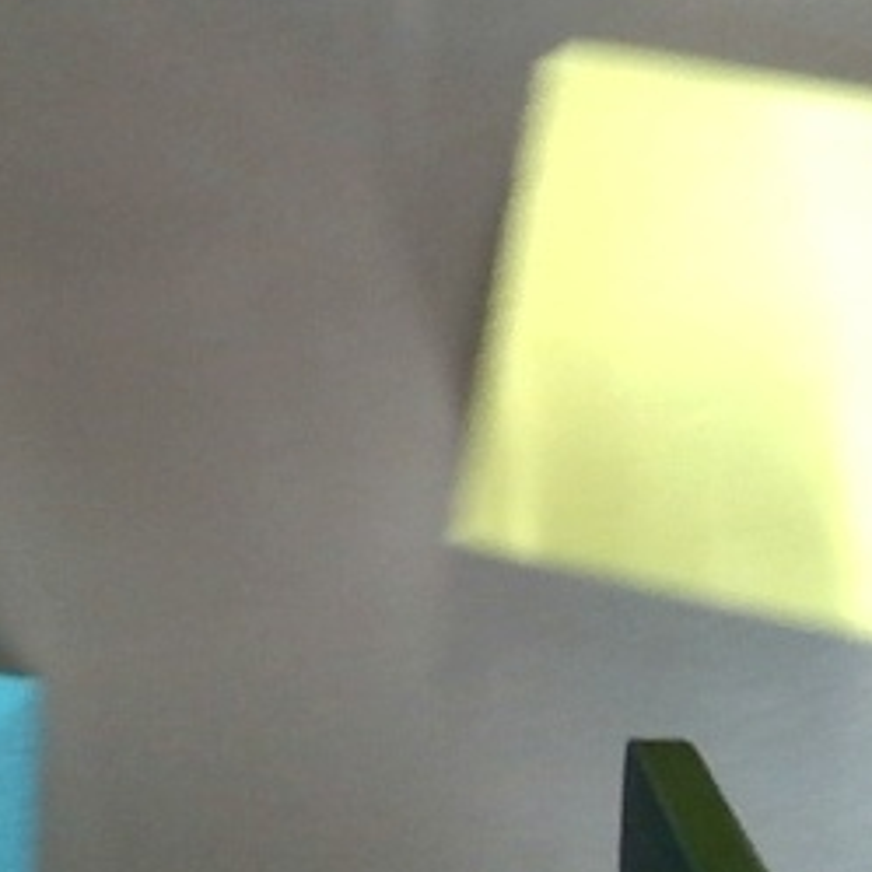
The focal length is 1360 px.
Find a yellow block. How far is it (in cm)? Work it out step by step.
Location: (803, 313)
Endpoints: (742, 611), (848, 90)
Span in the image = √((848 - 742)² + (611 - 90)²) = 532 px
Actual span ≈ 6.0 cm
Distance = focal length × actual span / span in the image = 1360 × 6.0 / 532 = 15.3 cm
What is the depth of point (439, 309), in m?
0.218
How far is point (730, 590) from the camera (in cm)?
15.6
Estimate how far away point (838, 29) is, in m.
0.203
